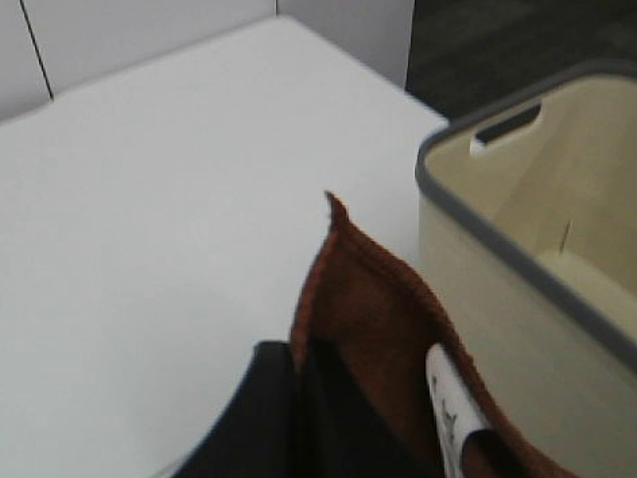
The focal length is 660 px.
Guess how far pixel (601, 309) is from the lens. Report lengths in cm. 67.3 centimetres.
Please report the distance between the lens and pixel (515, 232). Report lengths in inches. 26.3 inches.
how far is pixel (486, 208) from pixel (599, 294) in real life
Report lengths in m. 0.165 metres.
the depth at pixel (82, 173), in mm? 842 millimetres.
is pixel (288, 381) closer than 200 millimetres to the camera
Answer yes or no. Yes.
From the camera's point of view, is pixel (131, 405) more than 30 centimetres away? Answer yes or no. Yes.
